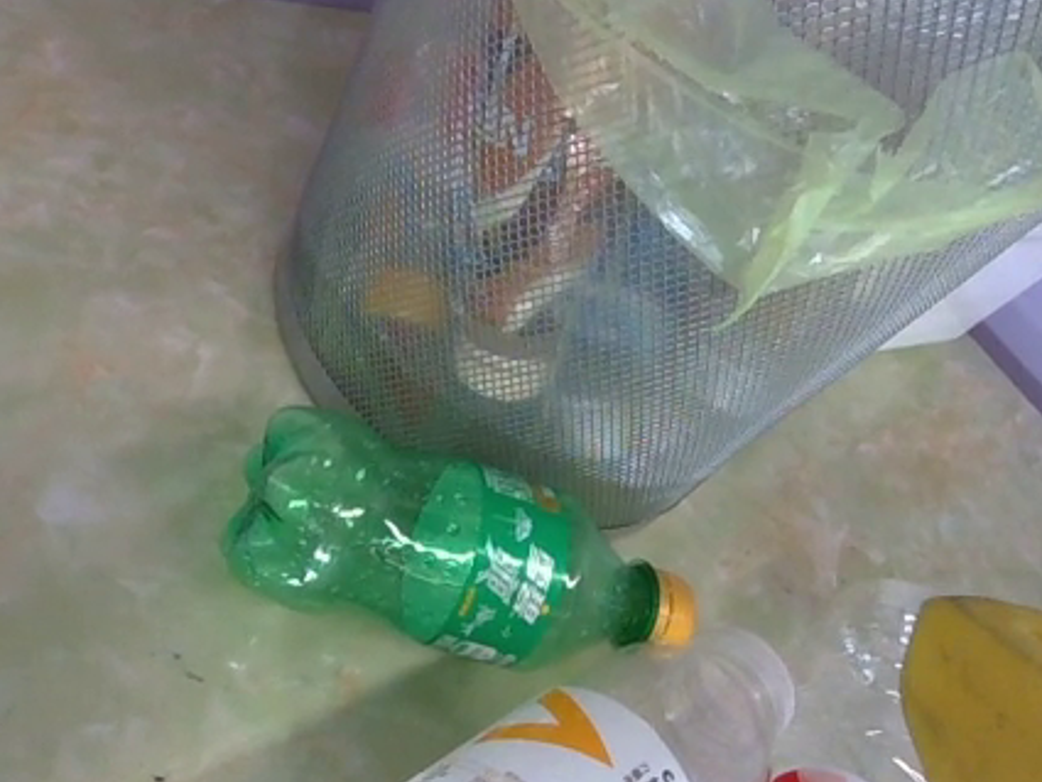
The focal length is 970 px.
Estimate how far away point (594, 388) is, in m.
0.318
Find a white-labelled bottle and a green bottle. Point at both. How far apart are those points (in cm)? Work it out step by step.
White-labelled bottle: at (633, 770), depth ≈ 25.3 cm
Green bottle: at (486, 565), depth ≈ 29.3 cm
Offset in the image plane ≈ 5.6 cm
Depth offset = 29.3 - 25.3 = 4.0 cm
Distance = sqrt(offset in the image plane^2 + depth offset^2) = sqrt(5.6^2 + 4.0^2) = 6.9 cm
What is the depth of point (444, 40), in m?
0.290
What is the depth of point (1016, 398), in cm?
64.6
